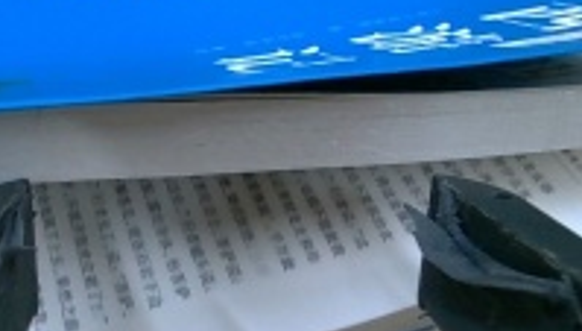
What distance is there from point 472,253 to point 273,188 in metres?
0.07

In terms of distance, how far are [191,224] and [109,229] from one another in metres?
0.02

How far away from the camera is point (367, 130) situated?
133mm

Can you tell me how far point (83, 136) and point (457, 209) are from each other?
57 mm

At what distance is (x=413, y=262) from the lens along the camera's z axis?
154 millimetres

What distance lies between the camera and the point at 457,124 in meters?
0.14

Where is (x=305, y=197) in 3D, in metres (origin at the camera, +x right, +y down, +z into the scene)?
(0.003, 0.008, 0.159)

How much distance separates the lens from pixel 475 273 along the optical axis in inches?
3.51

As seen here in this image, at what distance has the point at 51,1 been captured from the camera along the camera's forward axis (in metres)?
0.17

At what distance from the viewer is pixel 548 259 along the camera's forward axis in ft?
0.26

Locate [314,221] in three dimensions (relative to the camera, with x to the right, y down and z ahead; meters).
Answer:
(0.005, 0.013, 0.156)

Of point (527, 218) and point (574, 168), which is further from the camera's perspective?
point (574, 168)

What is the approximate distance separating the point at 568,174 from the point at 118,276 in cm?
11.5

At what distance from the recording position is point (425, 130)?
0.14m

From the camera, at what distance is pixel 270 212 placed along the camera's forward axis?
0.509ft

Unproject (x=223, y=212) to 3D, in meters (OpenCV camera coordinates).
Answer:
(-0.016, 0.011, 0.153)

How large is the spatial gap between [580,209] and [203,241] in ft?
0.30

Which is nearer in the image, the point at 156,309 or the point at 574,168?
the point at 156,309

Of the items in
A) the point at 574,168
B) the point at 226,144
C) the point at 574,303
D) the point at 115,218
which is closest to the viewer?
the point at 574,303

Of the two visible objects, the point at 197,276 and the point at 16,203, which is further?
the point at 197,276

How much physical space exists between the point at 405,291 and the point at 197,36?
80 mm

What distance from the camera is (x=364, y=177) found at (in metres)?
0.16

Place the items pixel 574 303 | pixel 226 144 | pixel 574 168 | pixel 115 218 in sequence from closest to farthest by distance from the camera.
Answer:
1. pixel 574 303
2. pixel 226 144
3. pixel 115 218
4. pixel 574 168
